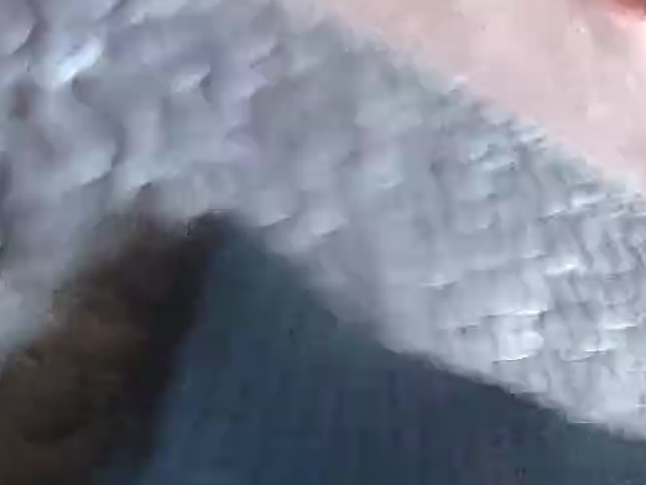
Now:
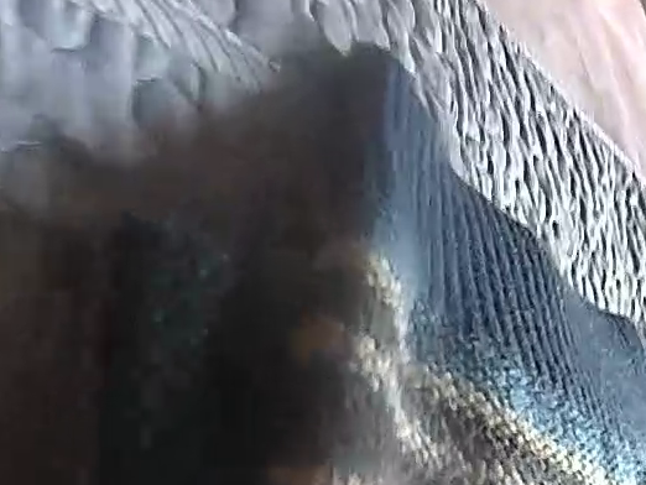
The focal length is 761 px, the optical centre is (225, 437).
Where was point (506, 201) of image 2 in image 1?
[516, 353]
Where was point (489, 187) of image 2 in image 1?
[483, 345]
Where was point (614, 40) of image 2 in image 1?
out of view
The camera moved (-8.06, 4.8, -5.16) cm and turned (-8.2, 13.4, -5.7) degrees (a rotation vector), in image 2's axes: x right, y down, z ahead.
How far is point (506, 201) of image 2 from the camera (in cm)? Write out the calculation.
In image 1: (516, 353)
Lens distortion: too large to triangulate
Depth by eye ≈ 30.4 cm
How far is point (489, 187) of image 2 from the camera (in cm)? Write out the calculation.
In image 1: (483, 345)
Lens distortion: too large to triangulate
Depth by eye ≈ 29.1 cm
